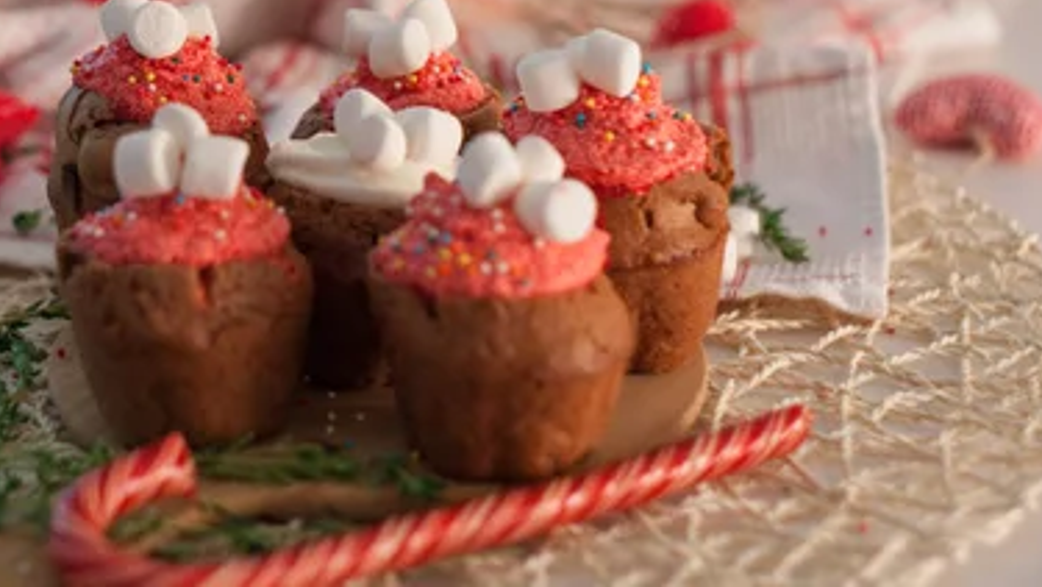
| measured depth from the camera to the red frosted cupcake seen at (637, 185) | 94.1 centimetres |
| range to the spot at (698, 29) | 118.3 centimetres |
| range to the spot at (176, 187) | 90.1 centimetres |
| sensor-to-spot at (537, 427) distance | 88.5 centimetres |
